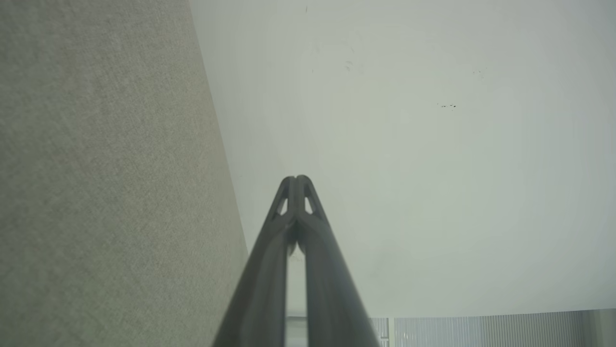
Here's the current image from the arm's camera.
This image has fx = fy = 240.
Question: Is the point at column 484, row 193 less than 0.36 m from the camera? Return JSON.
Answer: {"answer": false}

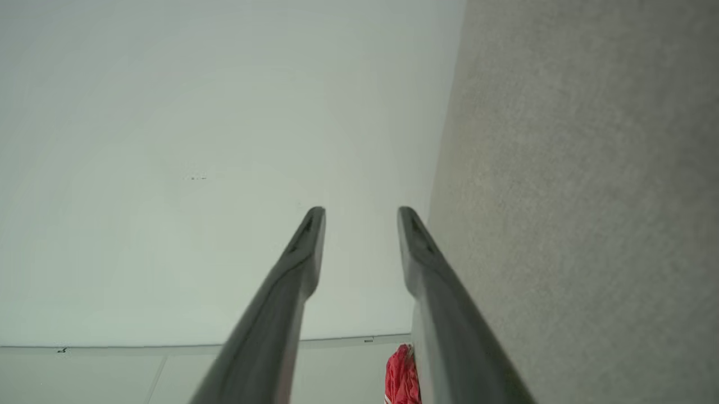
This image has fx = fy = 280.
Question: Is the point at column 325, row 377 less than 0.41 m from the camera? Return JSON.
Answer: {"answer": false}

